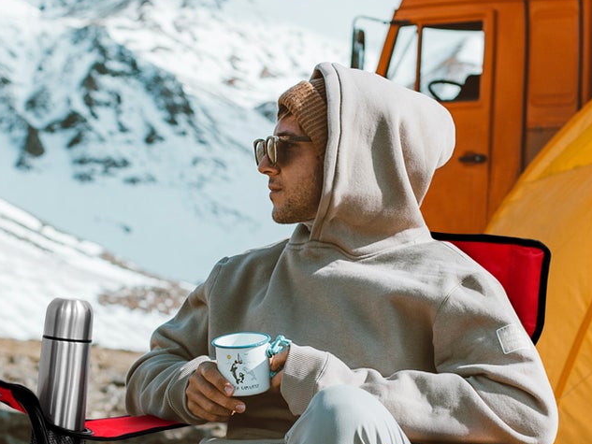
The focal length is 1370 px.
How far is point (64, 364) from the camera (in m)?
2.725
